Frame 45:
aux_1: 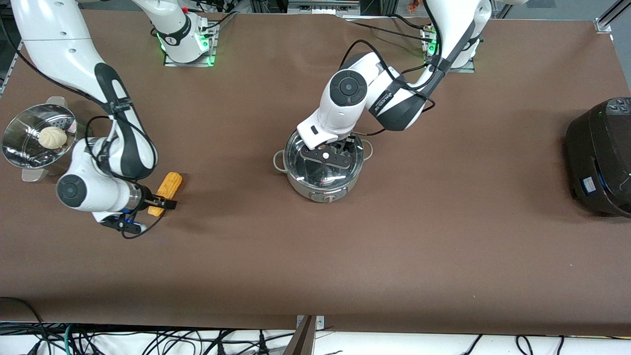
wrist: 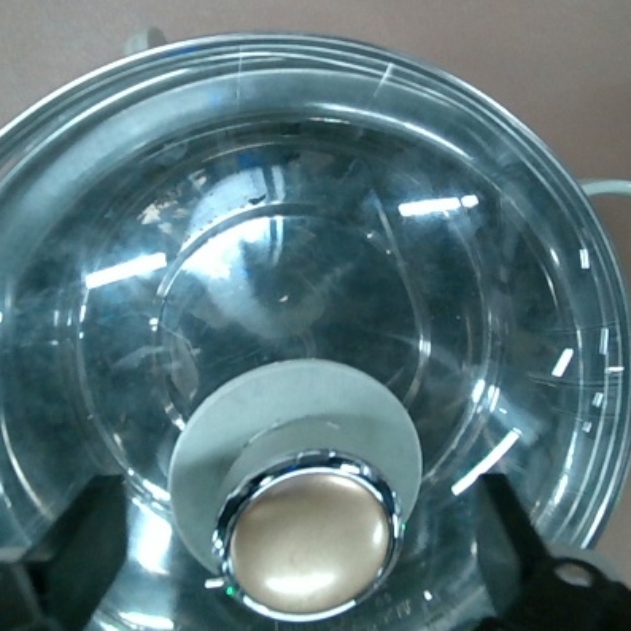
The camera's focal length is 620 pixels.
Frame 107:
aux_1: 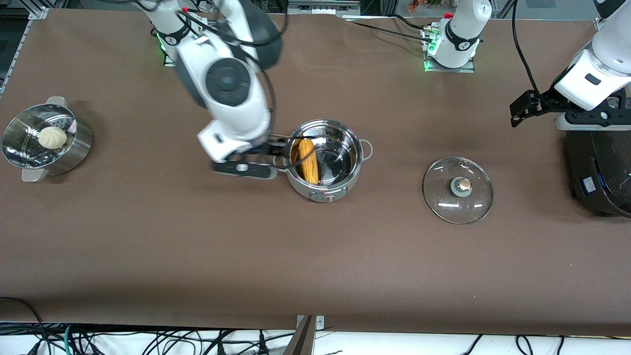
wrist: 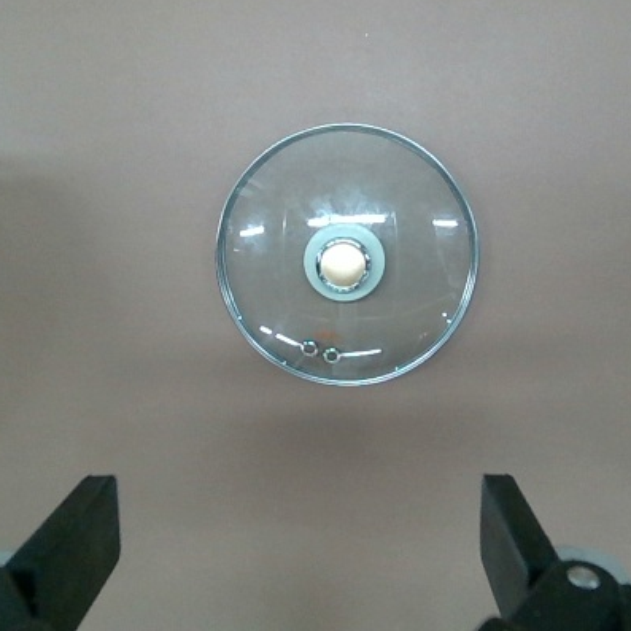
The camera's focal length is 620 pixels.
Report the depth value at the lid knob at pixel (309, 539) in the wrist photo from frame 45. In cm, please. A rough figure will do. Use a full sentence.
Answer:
The distance from the camera to the lid knob at pixel (309, 539) in the wrist photo from frame 45 is 14 cm.
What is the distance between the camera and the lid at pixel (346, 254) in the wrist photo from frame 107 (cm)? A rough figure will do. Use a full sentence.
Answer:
The depth of the lid at pixel (346, 254) in the wrist photo from frame 107 is 53 cm.
